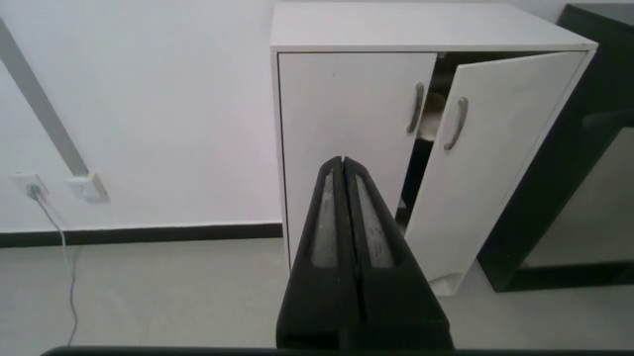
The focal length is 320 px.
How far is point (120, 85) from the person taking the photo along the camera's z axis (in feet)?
2.370

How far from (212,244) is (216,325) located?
264 millimetres

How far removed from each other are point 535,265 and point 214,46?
0.982 m

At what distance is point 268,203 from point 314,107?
1.801 feet

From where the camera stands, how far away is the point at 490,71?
494mm

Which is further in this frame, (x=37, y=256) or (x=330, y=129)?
(x=37, y=256)

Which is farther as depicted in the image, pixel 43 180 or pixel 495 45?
pixel 43 180

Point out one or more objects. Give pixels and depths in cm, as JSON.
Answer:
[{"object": "cabinet", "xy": [426, 24], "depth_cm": 53.3}]

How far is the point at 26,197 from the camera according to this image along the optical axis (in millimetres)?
913

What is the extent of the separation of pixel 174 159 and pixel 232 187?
0.564 feet

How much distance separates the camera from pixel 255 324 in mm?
899

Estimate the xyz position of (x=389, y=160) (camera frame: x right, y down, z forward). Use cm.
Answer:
(13.3, -3.9, 59.6)

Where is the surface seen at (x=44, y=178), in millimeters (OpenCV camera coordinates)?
(-737, -10, 874)

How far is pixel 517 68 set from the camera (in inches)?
19.44

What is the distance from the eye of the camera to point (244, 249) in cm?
105.5

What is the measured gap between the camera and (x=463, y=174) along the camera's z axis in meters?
0.630

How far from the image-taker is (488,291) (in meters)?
0.993

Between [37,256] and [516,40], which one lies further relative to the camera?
[37,256]
